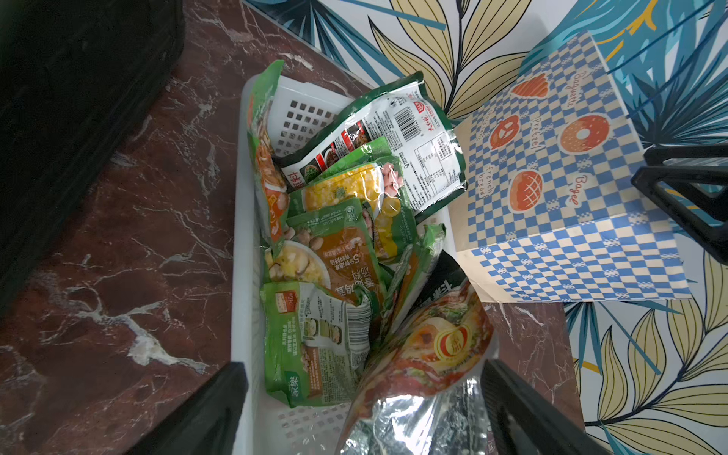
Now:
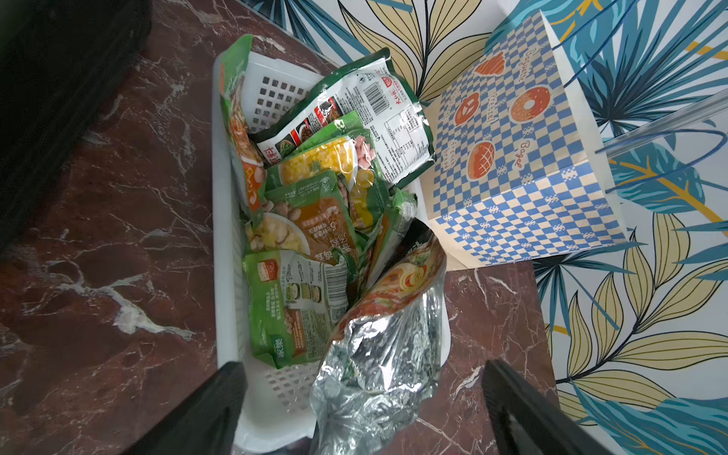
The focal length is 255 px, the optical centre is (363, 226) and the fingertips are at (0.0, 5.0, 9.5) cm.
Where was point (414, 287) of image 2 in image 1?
[454, 360]
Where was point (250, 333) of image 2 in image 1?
[264, 368]
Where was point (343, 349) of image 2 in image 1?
[370, 425]
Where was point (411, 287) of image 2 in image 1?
[449, 358]
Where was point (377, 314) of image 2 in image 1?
[412, 394]
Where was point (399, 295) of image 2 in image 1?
[436, 368]
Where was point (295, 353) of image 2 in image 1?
[310, 394]
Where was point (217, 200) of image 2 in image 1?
[238, 225]
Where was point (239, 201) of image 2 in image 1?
[260, 227]
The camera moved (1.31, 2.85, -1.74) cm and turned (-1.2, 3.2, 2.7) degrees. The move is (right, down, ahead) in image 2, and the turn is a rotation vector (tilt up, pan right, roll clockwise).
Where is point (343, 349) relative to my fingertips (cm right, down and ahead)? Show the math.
In image 1: (370, 425)
Lens distortion: small
With the camera's turn undone = (370, 425) rotated by (1.2, -3.2, -2.7) degrees = (365, 416)
Parallax in y = 416 - 349 = 67 px
Pixels from centre = 416 - 226 = 190 px
Depth = (focal length * move down - pixels from centre * move ahead) / parallax = (255 * 2.85 - 190 * (-1.74)) / 67 = (726.75 - (-330.6)) / 67 = 1057.35 / 67 = 15.8 cm
Right of the camera ~ -1.2 cm
Down from the camera ~ 7.1 cm
Offset = (right, down, depth) - fingertips = (-1.2, 7.1, 15.8) - (0.0, 5.0, 9.5) = (-1.2, 2.1, 6.3) cm
If I closed now, would that point be between the fingertips? no
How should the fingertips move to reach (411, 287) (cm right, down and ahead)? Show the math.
In image 1: (449, 358)
Lens distortion: small
With the camera's turn undone = (449, 358) rotated by (1.2, -3.2, -2.7) degrees = (438, 345)
Parallax in y = 345 - 287 = 58 px
Pixels from centre = 345 - 226 = 119 px
Depth = (focal length * move down - pixels from centre * move ahead) / parallax = (255 * 2.85 - 119 * (-1.74)) / 58 = (726.75 - (-207.06)) / 58 = 933.81 / 58 = 16.1 cm
Right of the camera ~ 3.0 cm
Down from the camera ~ 3.6 cm
Offset = (right, down, depth) - fingertips = (3.0, 3.6, 16.1) - (0.0, 5.0, 9.5) = (3.0, -1.4, 6.6) cm
If I closed now, would that point be between the fingertips? no
